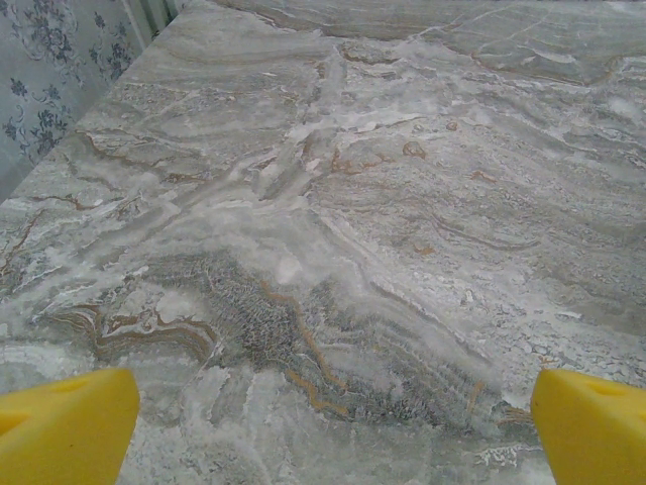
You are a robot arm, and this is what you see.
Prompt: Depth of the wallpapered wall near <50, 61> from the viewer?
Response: Estimated at 30.9 cm.

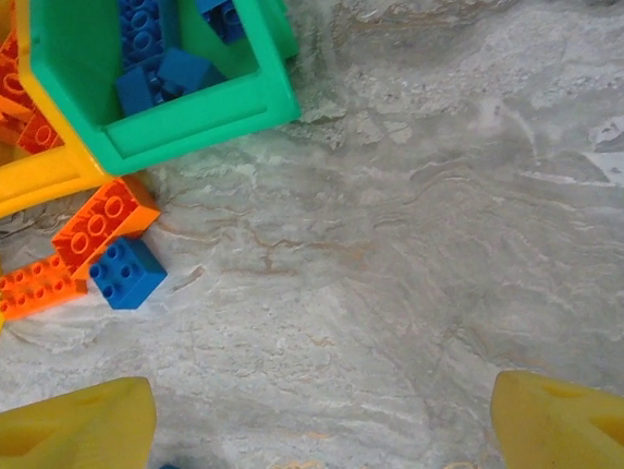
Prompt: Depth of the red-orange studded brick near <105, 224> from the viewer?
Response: Estimated at 25.7 cm.

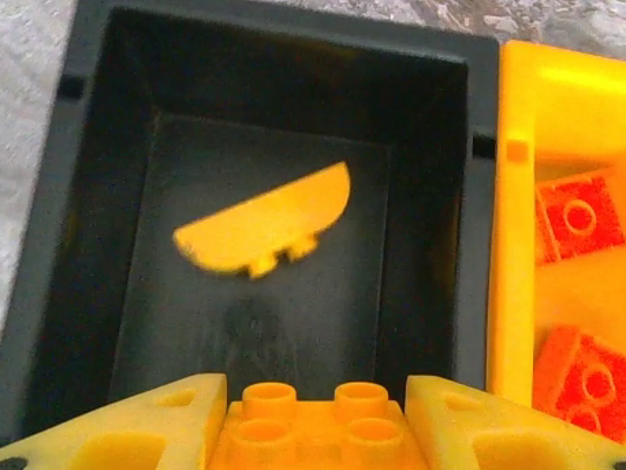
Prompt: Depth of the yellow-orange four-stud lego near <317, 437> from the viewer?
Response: Estimated at 7.1 cm.

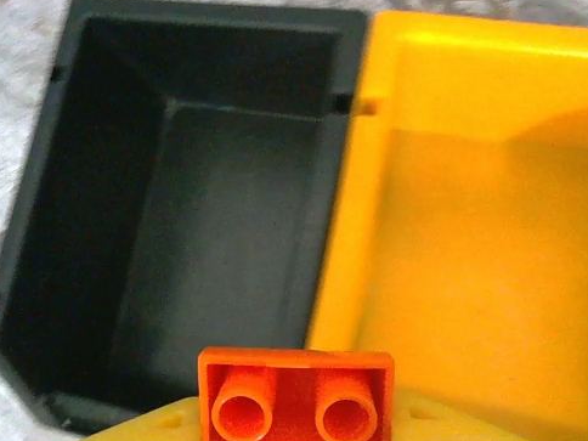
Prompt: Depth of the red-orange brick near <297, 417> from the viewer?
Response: Estimated at 7.5 cm.

